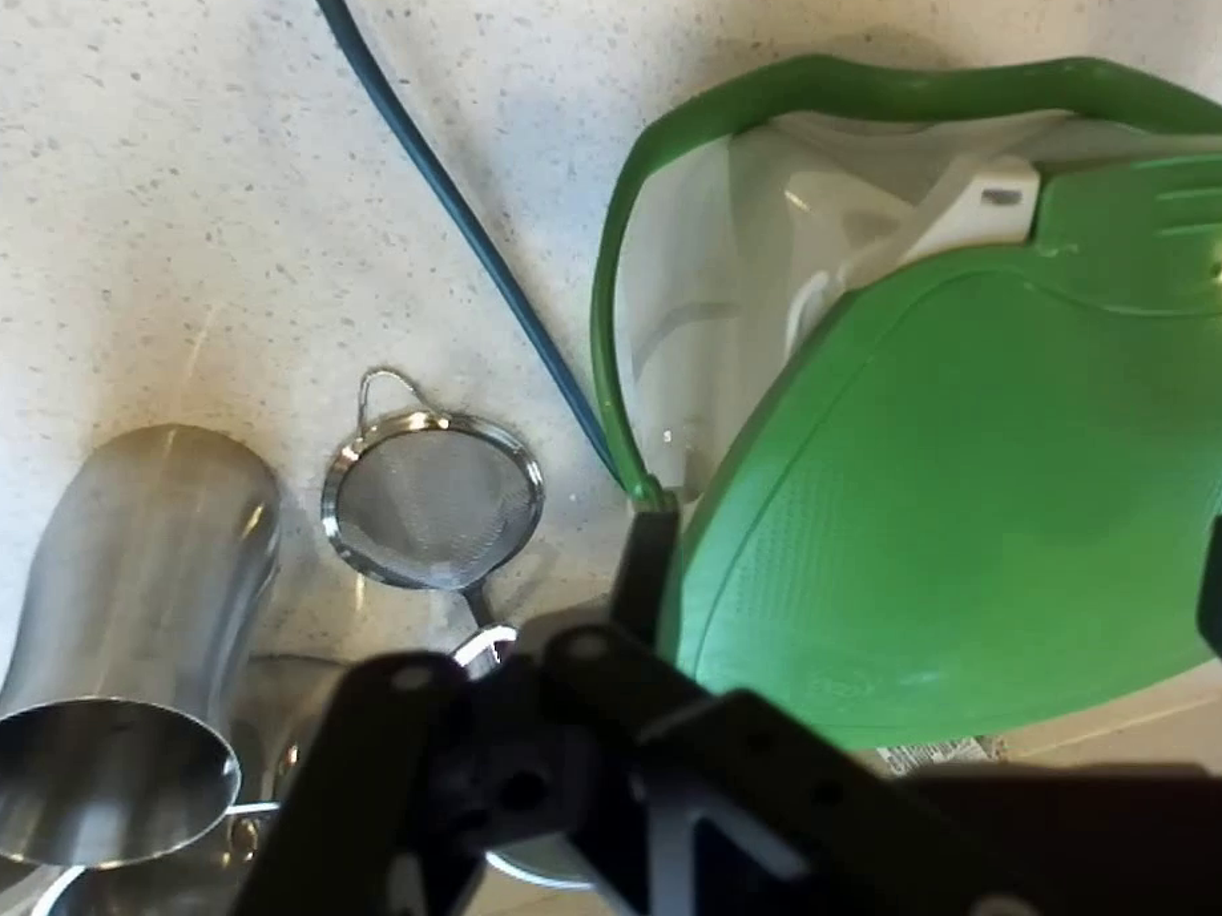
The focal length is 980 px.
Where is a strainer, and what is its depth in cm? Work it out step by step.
Position in the image: (431, 488)
Opposite edges: (339, 452), (523, 544)
Apparent size = √((523 - 339)² + (544 - 452)²) = 206 px
Actual size ≈ 9.5 cm
Depth = focal length × actual size / apparent size = 980 × 9.5 / 206 = 45.2 cm
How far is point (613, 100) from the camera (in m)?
0.398
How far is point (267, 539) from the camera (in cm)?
41.3
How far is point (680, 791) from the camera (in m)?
0.091
